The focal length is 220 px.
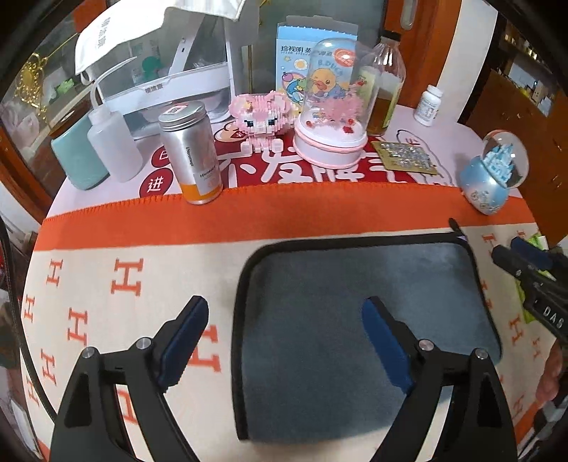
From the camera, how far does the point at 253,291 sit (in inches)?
7.50

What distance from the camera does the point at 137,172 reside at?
10.96 inches

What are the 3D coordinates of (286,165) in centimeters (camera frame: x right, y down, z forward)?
(0.5, -10.2, 28.5)

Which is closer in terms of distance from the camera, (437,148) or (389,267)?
(389,267)

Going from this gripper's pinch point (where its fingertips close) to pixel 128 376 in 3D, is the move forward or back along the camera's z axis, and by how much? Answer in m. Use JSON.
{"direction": "back", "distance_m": 0.082}

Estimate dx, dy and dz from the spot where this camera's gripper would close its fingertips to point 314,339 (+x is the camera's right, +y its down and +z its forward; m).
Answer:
(0.027, 0.049, 0.041)

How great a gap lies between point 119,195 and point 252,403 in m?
0.323

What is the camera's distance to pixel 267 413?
140 millimetres

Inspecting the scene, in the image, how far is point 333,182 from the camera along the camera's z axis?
27.0 centimetres

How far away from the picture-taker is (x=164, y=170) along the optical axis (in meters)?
0.282

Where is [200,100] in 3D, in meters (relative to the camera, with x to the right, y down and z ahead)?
(-0.135, -0.230, 0.286)

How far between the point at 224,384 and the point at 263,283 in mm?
101

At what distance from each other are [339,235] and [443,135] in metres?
0.449

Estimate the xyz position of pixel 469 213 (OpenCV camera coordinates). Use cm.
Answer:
(30.8, -4.5, 26.2)

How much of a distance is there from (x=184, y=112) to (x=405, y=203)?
0.933 feet

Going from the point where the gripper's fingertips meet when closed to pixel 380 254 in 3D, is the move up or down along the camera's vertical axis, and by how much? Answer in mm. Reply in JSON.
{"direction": "up", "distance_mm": 21}

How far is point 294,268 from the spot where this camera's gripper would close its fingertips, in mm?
73

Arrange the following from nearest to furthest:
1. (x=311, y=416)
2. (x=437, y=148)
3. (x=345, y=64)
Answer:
(x=311, y=416), (x=345, y=64), (x=437, y=148)

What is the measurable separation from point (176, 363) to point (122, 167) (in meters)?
0.319

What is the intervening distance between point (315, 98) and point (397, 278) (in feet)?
0.775

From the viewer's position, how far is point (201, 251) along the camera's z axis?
0.219 metres

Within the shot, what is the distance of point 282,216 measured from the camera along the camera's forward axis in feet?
0.796

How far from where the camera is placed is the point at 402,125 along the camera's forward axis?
372mm

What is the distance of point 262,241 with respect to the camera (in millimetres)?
227

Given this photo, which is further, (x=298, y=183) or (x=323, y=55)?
(x=298, y=183)

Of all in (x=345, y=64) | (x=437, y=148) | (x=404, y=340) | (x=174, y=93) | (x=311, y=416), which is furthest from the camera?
(x=437, y=148)
